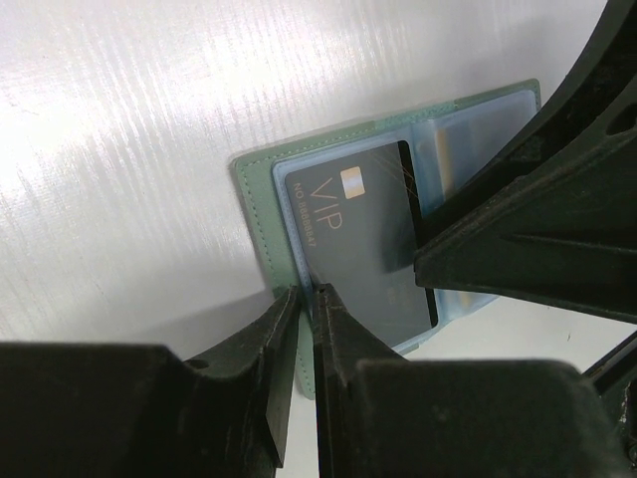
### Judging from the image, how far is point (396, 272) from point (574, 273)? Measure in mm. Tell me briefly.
Just about 64mm.

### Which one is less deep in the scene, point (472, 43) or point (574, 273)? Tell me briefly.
point (574, 273)

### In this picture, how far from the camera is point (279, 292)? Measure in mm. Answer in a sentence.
It's roughly 129mm from the lens.

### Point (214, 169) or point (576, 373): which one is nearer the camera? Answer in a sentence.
It looks like point (576, 373) is nearer.

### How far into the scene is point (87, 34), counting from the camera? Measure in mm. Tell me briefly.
Roughly 113mm.

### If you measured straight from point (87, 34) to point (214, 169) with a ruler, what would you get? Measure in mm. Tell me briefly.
52mm or so.

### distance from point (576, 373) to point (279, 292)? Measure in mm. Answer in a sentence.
My estimate is 103mm.

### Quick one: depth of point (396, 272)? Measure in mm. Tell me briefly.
Approximately 165mm.

